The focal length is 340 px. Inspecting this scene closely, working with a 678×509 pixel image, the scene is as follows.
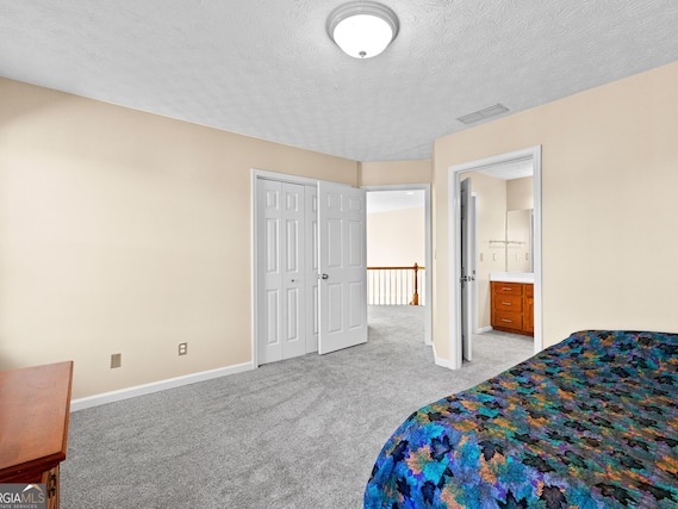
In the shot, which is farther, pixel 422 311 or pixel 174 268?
pixel 422 311

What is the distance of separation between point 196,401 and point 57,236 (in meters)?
1.68

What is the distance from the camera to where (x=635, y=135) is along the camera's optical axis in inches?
89.0

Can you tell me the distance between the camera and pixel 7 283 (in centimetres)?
251

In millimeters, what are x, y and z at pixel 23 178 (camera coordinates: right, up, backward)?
(-2301, 557, -2554)

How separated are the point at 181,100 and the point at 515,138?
9.41 ft

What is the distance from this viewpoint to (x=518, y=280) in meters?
4.69

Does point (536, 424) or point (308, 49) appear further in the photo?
point (308, 49)

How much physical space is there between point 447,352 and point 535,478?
273cm

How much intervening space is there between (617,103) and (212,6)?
2720 millimetres

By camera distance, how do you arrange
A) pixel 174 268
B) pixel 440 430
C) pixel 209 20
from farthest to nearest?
pixel 174 268 > pixel 209 20 > pixel 440 430

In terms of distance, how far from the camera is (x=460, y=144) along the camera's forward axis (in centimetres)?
340

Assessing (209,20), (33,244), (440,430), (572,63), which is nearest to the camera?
(440,430)

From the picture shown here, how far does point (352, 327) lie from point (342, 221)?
4.60 feet

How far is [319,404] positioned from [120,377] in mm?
1711

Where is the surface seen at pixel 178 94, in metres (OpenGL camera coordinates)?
(-1.25, 1.25, -2.69)

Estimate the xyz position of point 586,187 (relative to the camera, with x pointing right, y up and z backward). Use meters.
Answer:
(1.90, 0.51, -2.50)

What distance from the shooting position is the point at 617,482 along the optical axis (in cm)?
89

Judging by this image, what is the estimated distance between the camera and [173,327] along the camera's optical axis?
320 cm

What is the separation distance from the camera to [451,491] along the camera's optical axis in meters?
1.02

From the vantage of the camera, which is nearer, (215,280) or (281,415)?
(281,415)

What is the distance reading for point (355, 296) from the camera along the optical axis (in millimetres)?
4510

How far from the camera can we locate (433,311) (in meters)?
4.35
